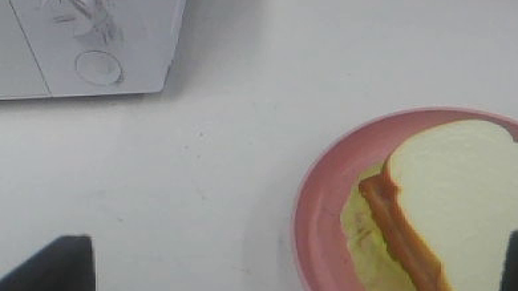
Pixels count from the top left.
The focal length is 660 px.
If the goal is to get the sandwich at (x=489, y=219) nearer the photo's vertical midline, should I tap its right or left side?
Answer:
right
Which of left or right would make the claim 'the sandwich at (x=489, y=219) isn't on the gripper's ___' the truth, judging by the camera view?
Answer:
left
